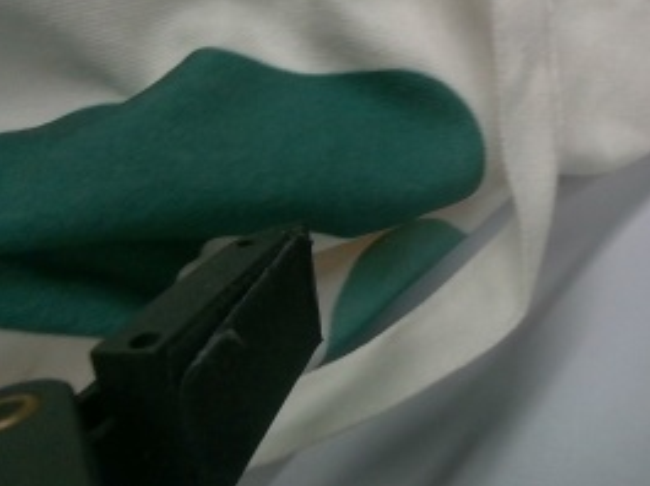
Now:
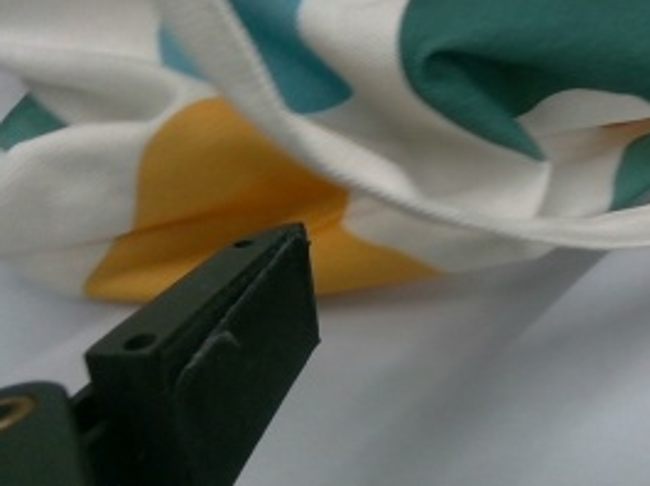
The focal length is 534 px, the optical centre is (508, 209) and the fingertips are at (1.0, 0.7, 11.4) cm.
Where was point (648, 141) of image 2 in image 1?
[387, 243]
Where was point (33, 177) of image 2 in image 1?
out of view
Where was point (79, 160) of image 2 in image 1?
out of view
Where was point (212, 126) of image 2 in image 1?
out of view
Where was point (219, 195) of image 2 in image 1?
out of view
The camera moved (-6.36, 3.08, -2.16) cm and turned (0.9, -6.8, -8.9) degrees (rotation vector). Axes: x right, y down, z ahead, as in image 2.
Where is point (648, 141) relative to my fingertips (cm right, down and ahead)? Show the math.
Same point in image 1: (387, 243)
Lens distortion: small
With the camera's turn undone = (387, 243) rotated by (-0.9, 6.8, 8.9) degrees = (448, 237)
Parallax in x = 448 − 648 = -200 px
Pixels from centre = 448 − 508 = -60 px
Depth = (focal length × move right − pixels from centre × move ahead) ÷ parallax = (534 × (-6.36) − (-60) × (-2.16)) ÷ (-200) = (-3396.24 − 129.6) ÷ (-200) = -3525.84 ÷ (-200) = 17.6 cm
Right of the camera = (x − centre x) × depth ÷ focal length = (648 − 508) × 17.6 ÷ 534 = 4.6 cm
Down from the camera = (y − centre y) × depth ÷ focal length = (141 − 209) × 17.6 ÷ 534 = -2.2 cm
From the fingertips = (right, down, depth) − fingertips = (4.6, -2.2, 17.6) − (1.0, 0.7, 11.4) = (3.6, -2.9, 6.2) cm
Would the fingertips close on that exact spot? no
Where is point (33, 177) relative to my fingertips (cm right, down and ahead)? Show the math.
Same point in image 1: out of view, so can't triangulate
Depth ≈ 12.4 cm
Right of the camera ≈ -11.2 cm
Down from the camera ≈ -0.7 cm
From the fingertips = (right, down, depth) − fingertips = (-11.2, -0.7, 12.4) − (1.0, 0.7, 11.4) = (-12.2, -1.4, 1.0) cm
Would the fingertips close on that exact spot? no
